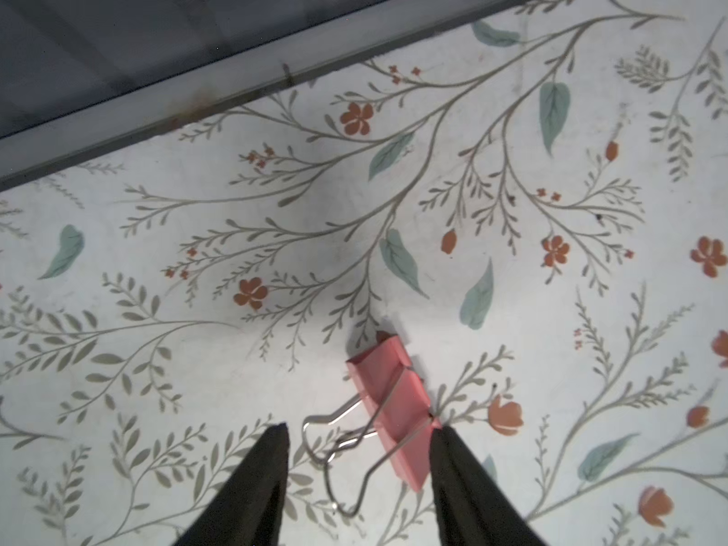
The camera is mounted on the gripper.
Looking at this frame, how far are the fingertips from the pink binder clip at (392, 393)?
Right now, the pink binder clip is 1.5 inches from the gripper tips.
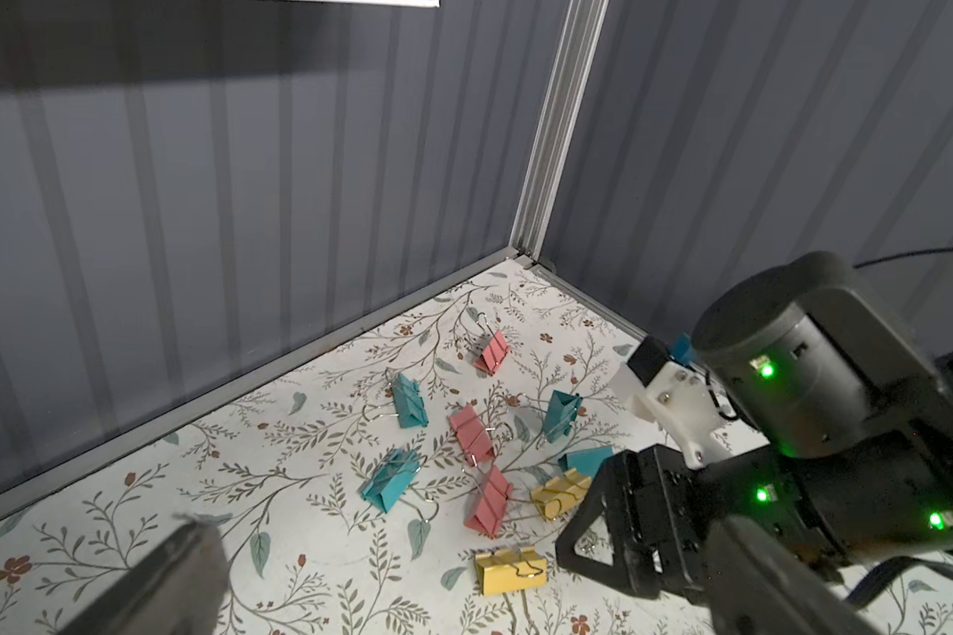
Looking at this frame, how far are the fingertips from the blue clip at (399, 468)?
Right now, the blue clip at (399, 468) is 14.1 inches from the gripper tips.
